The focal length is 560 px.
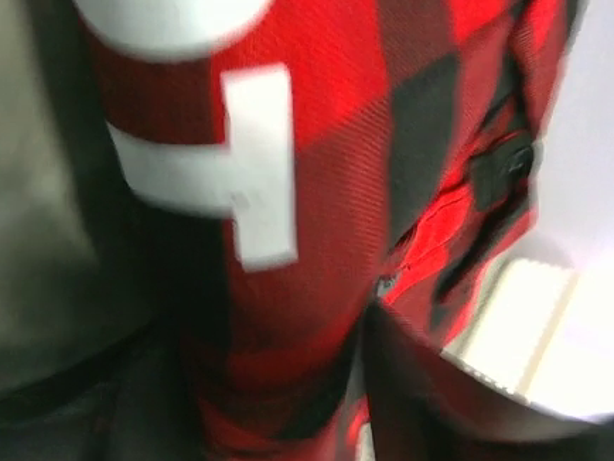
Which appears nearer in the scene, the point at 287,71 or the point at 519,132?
the point at 287,71

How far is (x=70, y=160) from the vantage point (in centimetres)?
10.0

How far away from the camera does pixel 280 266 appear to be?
4.07 inches

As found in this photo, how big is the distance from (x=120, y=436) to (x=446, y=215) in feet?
0.50

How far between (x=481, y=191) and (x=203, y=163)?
163 mm

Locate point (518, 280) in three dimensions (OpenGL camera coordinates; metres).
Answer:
(0.242, -0.058, -0.635)

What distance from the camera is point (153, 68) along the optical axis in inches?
3.15

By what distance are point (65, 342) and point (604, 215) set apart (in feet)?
2.02

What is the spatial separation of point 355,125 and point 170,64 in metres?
0.04

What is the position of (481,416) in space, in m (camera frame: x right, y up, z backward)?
(0.022, -0.024, -0.070)

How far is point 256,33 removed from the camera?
0.08 m

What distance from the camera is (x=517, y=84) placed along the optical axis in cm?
20.7

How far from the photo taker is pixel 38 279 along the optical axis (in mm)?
104

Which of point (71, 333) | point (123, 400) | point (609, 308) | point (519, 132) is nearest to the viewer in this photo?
point (123, 400)

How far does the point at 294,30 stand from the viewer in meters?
0.08

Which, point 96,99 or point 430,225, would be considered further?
point 430,225

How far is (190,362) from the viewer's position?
12.0 centimetres

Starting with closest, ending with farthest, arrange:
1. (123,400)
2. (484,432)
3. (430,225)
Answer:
(484,432), (123,400), (430,225)

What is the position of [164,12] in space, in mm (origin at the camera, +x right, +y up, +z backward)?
(-19, 30, -75)

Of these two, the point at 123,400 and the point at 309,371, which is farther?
the point at 309,371

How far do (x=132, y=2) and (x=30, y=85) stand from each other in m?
0.03

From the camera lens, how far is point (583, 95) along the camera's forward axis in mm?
498
